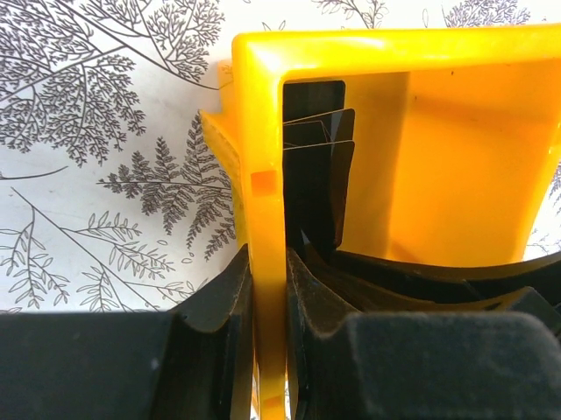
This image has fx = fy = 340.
> Report the depth value at the surface at (x=304, y=68).
A. 7.9 centimeters B. 15.4 centimeters
A. 7.9 centimeters
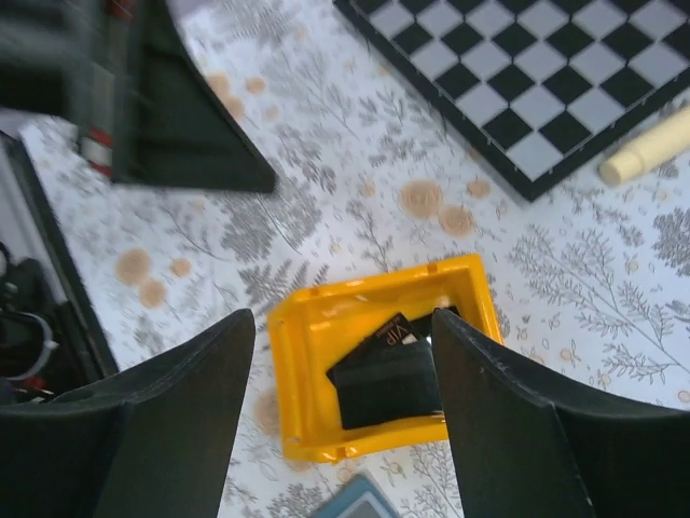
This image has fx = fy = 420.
> Report the depth value at the surface at (x=376, y=363).
A. 78.4 centimeters B. 168.9 centimeters C. 36.4 centimeters
C. 36.4 centimeters
